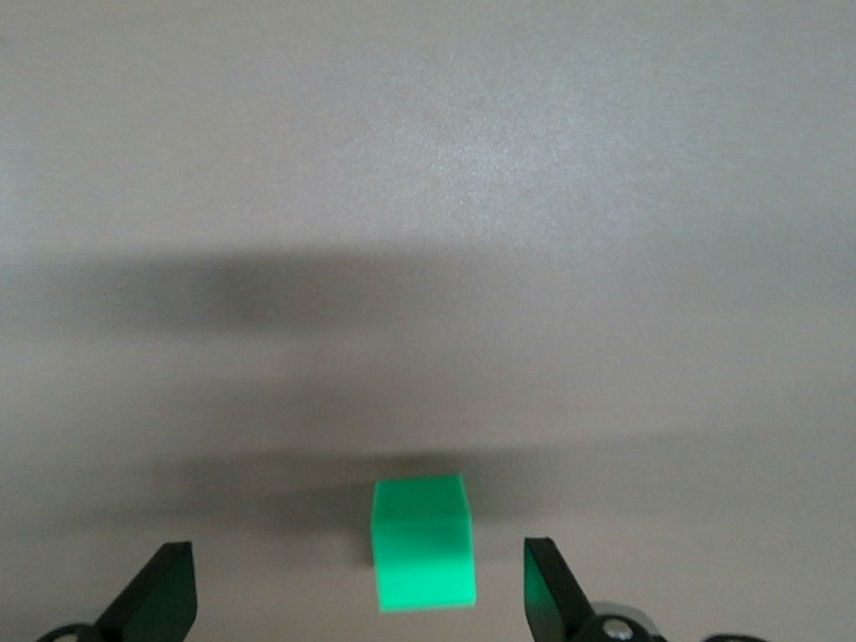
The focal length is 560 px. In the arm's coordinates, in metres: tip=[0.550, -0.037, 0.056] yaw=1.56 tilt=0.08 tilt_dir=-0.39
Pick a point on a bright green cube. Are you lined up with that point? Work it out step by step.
Bright green cube: at (420, 521)
Going straight down, the gripper lands at: (373, 465)
Error right in the image: about 0.018 m
Error up in the image: about -0.010 m
Image right, in the arm's axes = (cos(yaw), sin(yaw)) = (cos(1.56), sin(1.56)) = (0.011, 1.000)
Image up, in the arm's axes = (-sin(yaw), cos(yaw)) = (-1.000, 0.011)
Move = error right * image right + error up * image up = 0.018 * (0.011, 1.000) + (-0.010) * (-1.000, 0.011) = (0.010, 0.018) m
Target = tip + move = (0.550, -0.037) + (0.010, 0.018) = (0.560, -0.019) m
Length of the move = sqrt(0.010^2 + 0.018^2) = 0.021 m
Lined up (within 0.02 m)? 0.021 >= 0.02, so no
